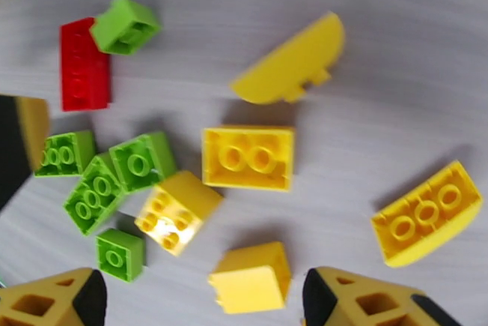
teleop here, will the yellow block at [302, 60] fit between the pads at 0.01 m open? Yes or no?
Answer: No
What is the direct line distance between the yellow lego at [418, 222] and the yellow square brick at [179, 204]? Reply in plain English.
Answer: Just about 0.132 m.
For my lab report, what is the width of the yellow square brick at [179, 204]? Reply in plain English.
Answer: Around 0.033 m, I'd say.
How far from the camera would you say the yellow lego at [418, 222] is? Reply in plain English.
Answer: It's roughly 0.134 m from the lens.
